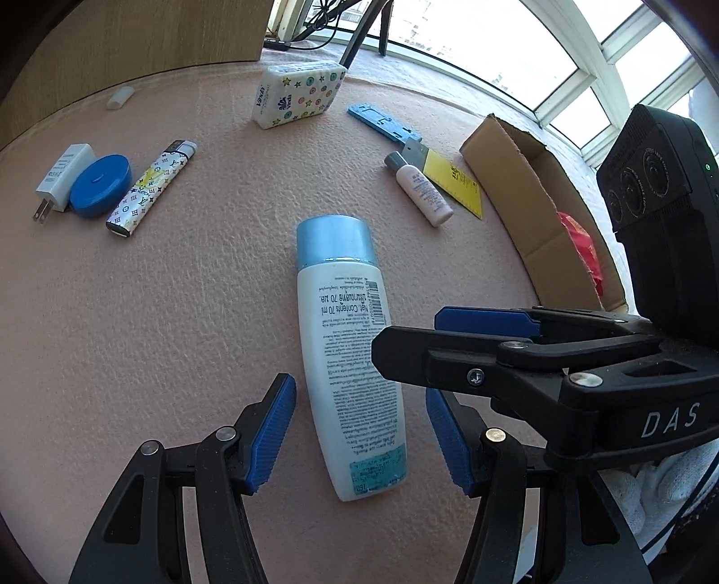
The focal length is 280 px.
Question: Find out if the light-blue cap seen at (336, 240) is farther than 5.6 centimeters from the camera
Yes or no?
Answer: Yes

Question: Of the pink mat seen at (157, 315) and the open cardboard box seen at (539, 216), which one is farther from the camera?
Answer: The open cardboard box

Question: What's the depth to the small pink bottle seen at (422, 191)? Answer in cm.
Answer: 19.4 centimeters

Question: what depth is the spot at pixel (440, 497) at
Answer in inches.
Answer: 5.2 inches

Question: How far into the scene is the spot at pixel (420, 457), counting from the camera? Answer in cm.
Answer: 13.9 centimeters

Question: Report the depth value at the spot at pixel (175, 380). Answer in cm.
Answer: 10.7 centimeters

